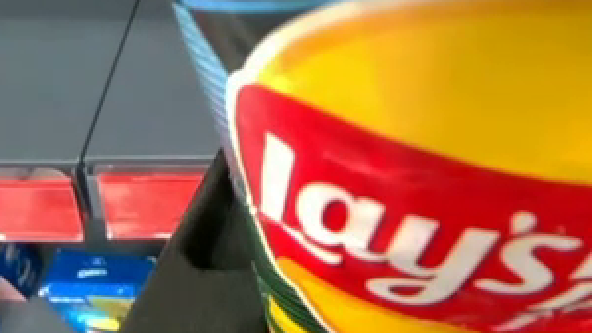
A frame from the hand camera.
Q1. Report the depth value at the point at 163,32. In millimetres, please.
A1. 459

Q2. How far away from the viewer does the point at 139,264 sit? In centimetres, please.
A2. 69.2

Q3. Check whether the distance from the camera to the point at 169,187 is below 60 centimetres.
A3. Yes

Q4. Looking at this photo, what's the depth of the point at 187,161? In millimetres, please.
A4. 395

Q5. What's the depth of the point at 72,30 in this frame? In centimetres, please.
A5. 46.9

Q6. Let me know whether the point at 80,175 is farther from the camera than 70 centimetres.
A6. No

